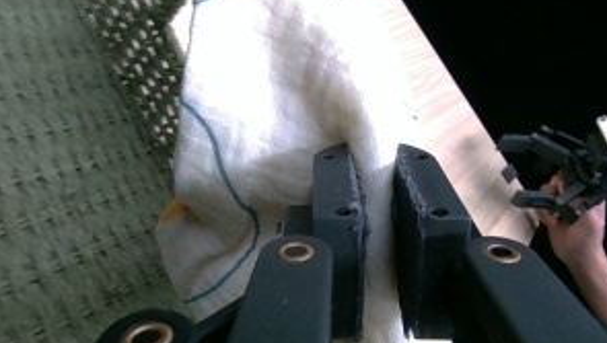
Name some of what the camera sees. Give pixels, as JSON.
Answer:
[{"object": "cloth", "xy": [373, 237]}]

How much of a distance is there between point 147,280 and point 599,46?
1052mm

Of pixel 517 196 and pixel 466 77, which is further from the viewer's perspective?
pixel 466 77

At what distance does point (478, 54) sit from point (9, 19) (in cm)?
103.5

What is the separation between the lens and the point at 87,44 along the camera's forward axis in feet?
0.95

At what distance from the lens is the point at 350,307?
7.8 centimetres

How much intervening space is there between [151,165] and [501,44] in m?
1.00

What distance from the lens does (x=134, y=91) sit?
0.928ft

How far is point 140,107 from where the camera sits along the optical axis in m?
0.28

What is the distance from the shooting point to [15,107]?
0.24 metres

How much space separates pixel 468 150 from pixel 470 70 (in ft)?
1.96

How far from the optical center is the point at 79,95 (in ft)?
0.89

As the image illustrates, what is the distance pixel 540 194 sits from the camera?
48.4 centimetres

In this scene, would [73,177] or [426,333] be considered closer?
[426,333]

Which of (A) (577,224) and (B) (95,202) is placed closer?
(B) (95,202)

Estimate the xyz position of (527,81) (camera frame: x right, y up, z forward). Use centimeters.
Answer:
(54.1, 21.8, 103.3)

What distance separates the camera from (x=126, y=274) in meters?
0.25

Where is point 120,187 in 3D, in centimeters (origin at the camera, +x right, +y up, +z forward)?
(-10.5, -0.9, 26.3)
